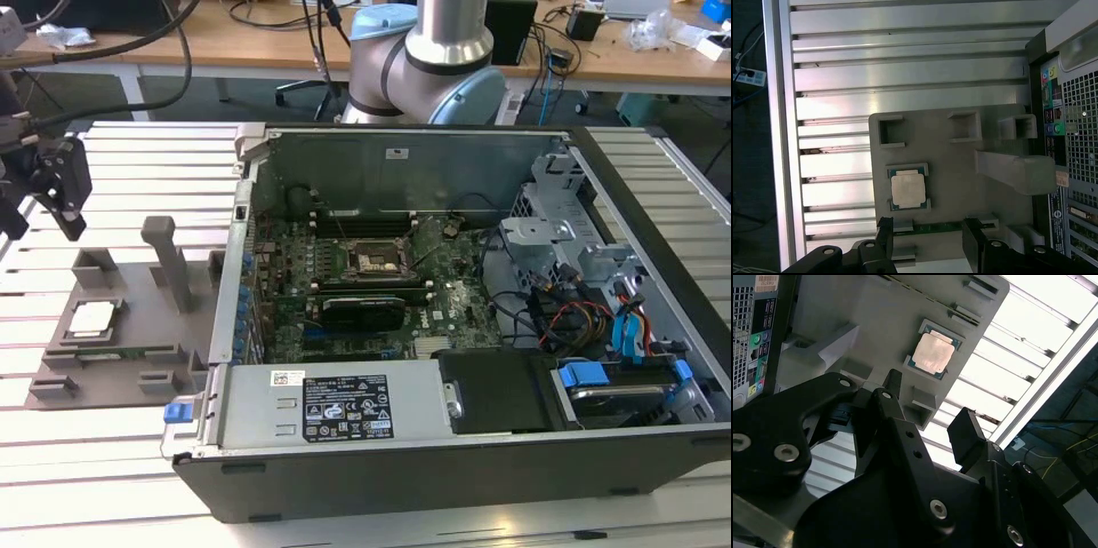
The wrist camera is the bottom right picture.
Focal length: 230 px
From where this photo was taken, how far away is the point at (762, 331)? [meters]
0.253 meters, roughly.
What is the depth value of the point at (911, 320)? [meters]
0.270 meters from the camera.
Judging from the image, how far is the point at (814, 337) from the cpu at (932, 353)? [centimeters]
~15.1 centimeters
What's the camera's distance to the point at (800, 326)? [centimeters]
27.7 centimeters.
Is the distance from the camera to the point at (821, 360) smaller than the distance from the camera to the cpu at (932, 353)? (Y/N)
Y
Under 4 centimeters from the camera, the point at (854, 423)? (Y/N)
N
